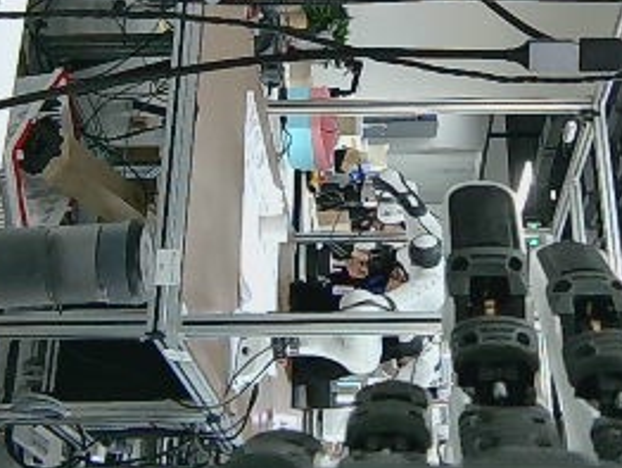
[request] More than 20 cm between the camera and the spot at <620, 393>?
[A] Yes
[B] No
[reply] A
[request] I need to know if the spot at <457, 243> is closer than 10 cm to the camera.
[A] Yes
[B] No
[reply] B
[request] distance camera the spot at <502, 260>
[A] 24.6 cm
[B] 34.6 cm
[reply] A
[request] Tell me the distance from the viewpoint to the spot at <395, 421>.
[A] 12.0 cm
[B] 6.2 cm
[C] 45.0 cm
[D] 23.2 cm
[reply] D
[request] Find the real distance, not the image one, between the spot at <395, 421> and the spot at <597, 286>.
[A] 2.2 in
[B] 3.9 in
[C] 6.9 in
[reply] A
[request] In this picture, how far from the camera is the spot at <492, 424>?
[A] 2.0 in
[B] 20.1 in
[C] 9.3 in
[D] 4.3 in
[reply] C
